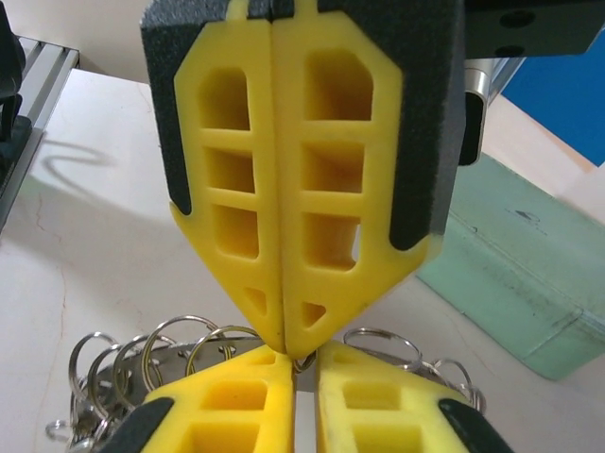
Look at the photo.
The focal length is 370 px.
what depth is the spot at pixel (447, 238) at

Seen from the camera, the spot at pixel (447, 238) lies at a depth of 38.3 centimetres.

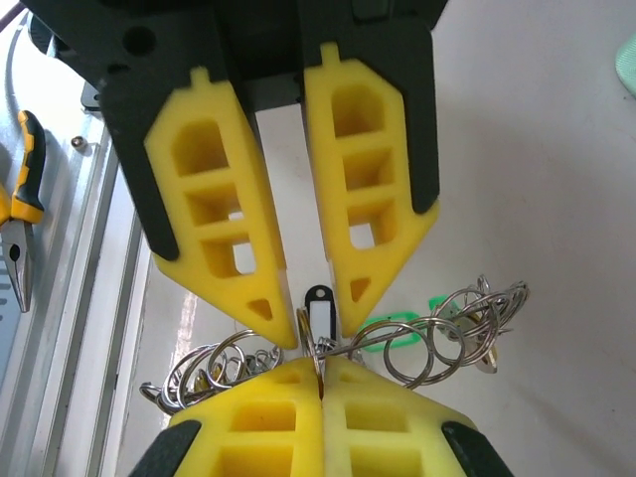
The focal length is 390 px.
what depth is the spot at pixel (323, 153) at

Seen from the camera, the spot at pixel (323, 153) lies at a depth of 8.1 centimetres.

